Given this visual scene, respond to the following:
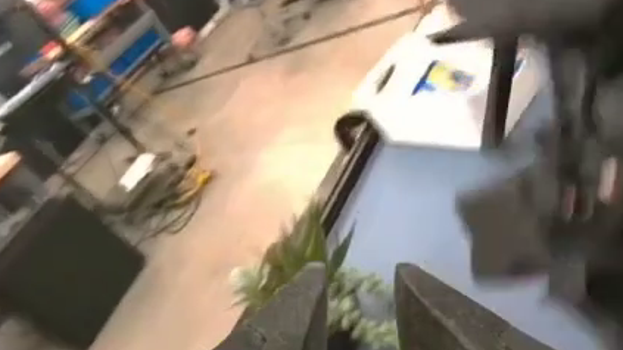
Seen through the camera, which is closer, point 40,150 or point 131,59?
point 40,150

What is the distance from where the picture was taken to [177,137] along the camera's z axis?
3.685 meters

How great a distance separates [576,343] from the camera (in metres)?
0.335

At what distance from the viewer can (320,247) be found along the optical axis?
41.4 centimetres

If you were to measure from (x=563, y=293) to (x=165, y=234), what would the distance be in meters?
2.713

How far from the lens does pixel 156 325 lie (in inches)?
84.53

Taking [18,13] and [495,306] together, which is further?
[18,13]

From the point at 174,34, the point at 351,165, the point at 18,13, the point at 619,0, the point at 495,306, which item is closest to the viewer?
the point at 619,0

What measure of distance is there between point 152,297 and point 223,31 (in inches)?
153.17

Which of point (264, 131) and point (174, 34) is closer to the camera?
point (264, 131)

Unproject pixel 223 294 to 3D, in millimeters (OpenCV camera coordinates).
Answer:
(-383, 521, 2050)

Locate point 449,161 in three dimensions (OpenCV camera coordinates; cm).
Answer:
(16.3, -1.6, 56.1)

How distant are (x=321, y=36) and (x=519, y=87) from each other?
11.119 feet

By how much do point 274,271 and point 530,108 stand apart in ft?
1.159

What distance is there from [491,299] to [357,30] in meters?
3.273

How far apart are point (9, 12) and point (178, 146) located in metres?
1.290

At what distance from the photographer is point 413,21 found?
3.062m

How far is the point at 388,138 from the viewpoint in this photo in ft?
2.177

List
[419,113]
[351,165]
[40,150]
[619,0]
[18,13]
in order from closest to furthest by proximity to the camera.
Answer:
[619,0] → [419,113] → [351,165] → [18,13] → [40,150]

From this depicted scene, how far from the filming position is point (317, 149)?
2.522 metres

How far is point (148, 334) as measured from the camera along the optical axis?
7.002ft

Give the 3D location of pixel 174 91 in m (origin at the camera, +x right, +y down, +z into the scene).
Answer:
(-1.358, -0.822, 4.800)

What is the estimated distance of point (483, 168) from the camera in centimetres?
52.3
